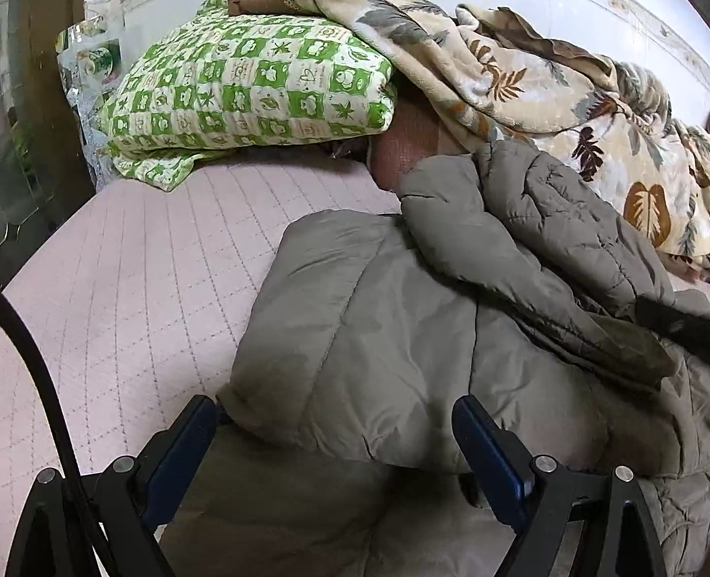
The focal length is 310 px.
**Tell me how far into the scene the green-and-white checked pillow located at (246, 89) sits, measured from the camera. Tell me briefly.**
Roughly 12.4 inches from the viewpoint.

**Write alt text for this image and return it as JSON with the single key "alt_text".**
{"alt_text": "A gripper reaching over a grey puffer jacket on a bed, with a patterned pillow and a leaf-print blanket behind it"}

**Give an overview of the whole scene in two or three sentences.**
A grey puffer jacket lies partly folded on a bed with a pale pink quilted cover. Behind it are a green and white pillow and a rumpled cream blanket with a leaf pattern. Black gripper jaws with dark blue pads are visible along the bottom of the view.

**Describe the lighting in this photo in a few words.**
Fairly even indoor lighting.

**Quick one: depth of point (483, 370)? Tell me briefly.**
Maybe 5.1 inches.

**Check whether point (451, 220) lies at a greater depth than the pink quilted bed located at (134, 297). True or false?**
false

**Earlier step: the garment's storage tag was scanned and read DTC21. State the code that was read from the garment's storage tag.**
The storage tag read DTC21.

